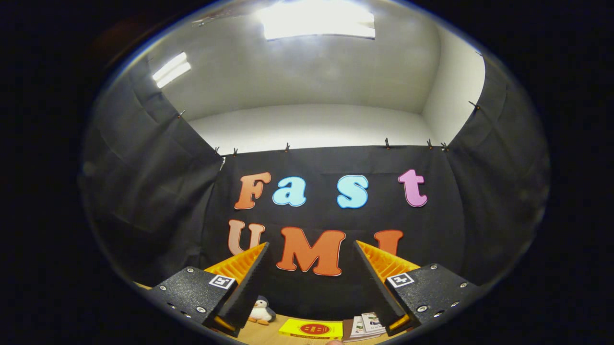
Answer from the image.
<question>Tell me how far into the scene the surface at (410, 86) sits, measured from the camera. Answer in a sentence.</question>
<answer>The surface at (410, 86) is at a depth of 4.6 feet.</answer>
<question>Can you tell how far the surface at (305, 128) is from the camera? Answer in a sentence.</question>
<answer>The surface at (305, 128) has a depth from the camera of 5.5 feet.</answer>
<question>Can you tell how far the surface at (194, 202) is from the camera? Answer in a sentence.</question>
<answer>Looking through the camera, the surface at (194, 202) is about 3.2 feet away.</answer>
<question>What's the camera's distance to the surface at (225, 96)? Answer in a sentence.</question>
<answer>Along the camera's viewing axis, the surface at (225, 96) is 5.8 feet out.</answer>
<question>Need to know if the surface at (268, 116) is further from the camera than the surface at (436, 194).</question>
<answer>Yes</answer>
